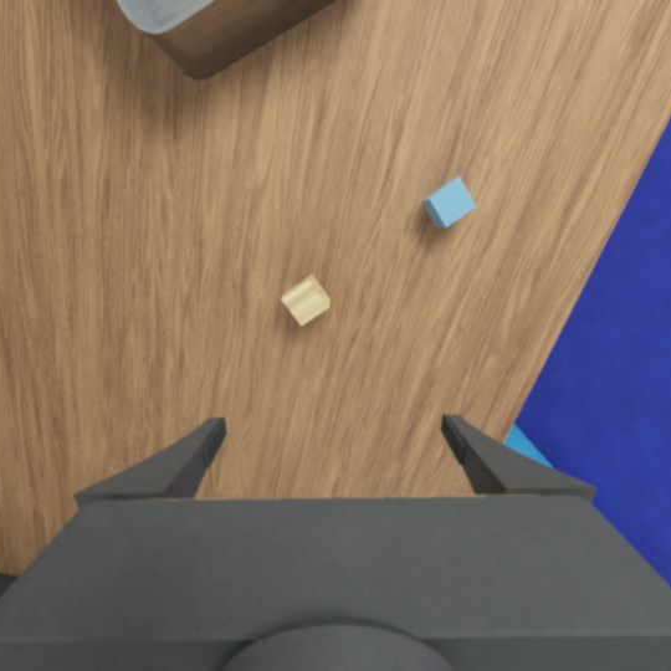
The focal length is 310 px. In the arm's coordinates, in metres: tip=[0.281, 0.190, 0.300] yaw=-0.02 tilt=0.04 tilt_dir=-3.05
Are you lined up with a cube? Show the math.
Cube: at (306, 300)
Where the gripper would land: (338, 307)
Offset right in the image ≈ -0.034 m
Offset up in the image ≈ 0.017 m
Image right, in the arm's axes = (cos(yaw), sin(yaw)) = (cos(-0.02), sin(-0.02)) = (1.000, -0.020)
Image up, in the arm's axes = (-sin(yaw), cos(yaw)) = (0.020, 1.000)
Move = offset right · image right + offset up · image up = -0.034 · (1.000, -0.020) + 0.017 · (0.020, 1.000) = (-0.034, 0.018) m
Target = tip + move = (0.281, 0.190) + (-0.034, 0.018) = (0.247, 0.208) m
Distance to move = √((-0.034)² + 0.018²) = 0.038 m
Lined up (within 0.02 m)? 0.038 ≥ 0.02, so no
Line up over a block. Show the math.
Block: at (449, 203)
Where the gripper would land: (338, 307)
Offset right in the image ≈ 0.108 m
Offset up in the image ≈ 0.111 m
Image right, in the arm's axes = (cos(yaw), sin(yaw)) = (cos(-0.02), sin(-0.02)) = (1.000, -0.020)
Image up, in the arm's axes = (-sin(yaw), cos(yaw)) = (0.020, 1.000)
Move = offset right · image right + offset up · image up = 0.108 · (1.000, -0.020) + 0.111 · (0.020, 1.000) = (0.110, 0.109) m
Target = tip + move = (0.281, 0.190) + (0.110, 0.109) = (0.391, 0.299) m
Distance to move = √(0.110² + 0.109²) = 0.155 m
Lined up before the move (within 0.02 m)? 0.155 ≥ 0.02, so no
